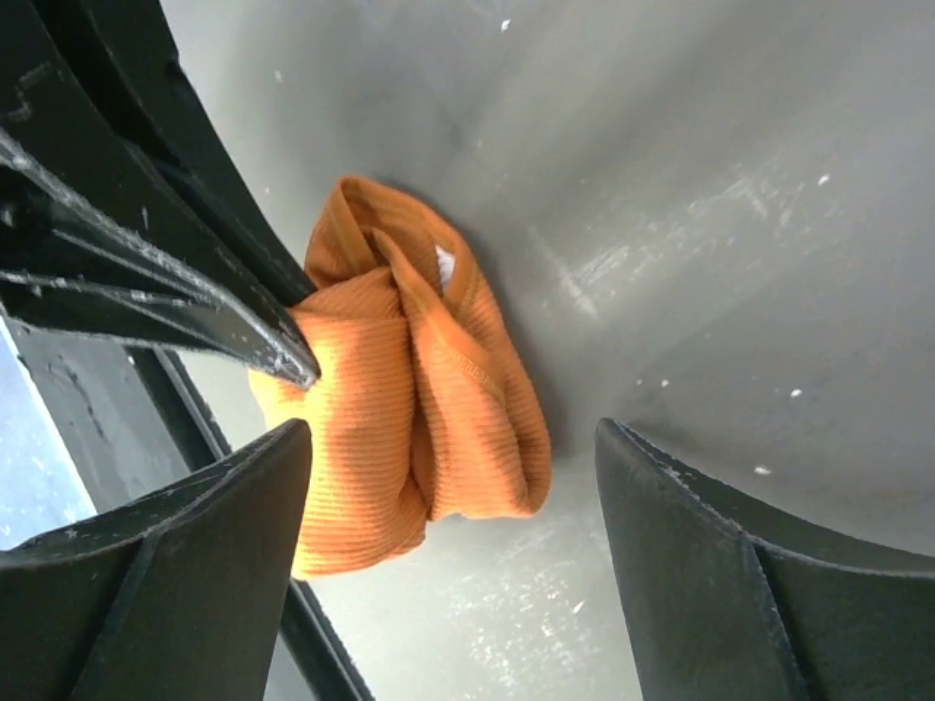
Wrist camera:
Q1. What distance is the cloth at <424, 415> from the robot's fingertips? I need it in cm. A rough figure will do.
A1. 2

